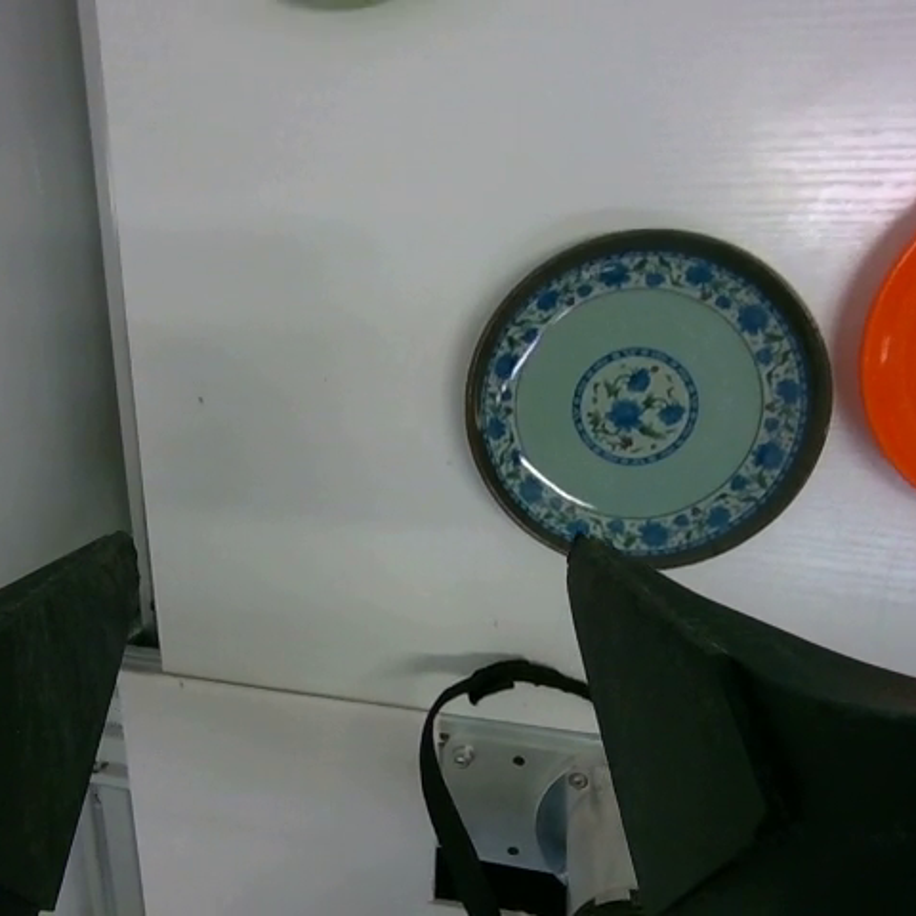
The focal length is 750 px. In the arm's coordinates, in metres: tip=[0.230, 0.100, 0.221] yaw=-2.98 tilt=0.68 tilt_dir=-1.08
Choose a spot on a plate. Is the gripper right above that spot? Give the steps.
Plate: pixel (649, 386)
Spot straight below the gripper: (478, 402)
Gap right in the picture ≈ 0.073 m
Gap up in the picture ≈ 0.008 m
Picture right, in the arm's axes = (cos(yaw), sin(yaw)) = (cos(-2.98), sin(-2.98)) = (-0.987, -0.161)
Picture up, in the arm's axes = (-sin(yaw), cos(yaw)) = (0.161, -0.987)
Move = gap right × picture right + gap up × picture up = 0.073 × (-0.987, -0.161) + 0.008 × (0.161, -0.987) = (-0.071, -0.020) m
Target = tip + move = (0.230, 0.100) + (-0.071, -0.020) = (0.159, 0.080) m
Distance to move = √((-0.071)² + (-0.020)²) = 0.074 m
Lined up (within 0.02 m)? 0.074 ≥ 0.02, so no
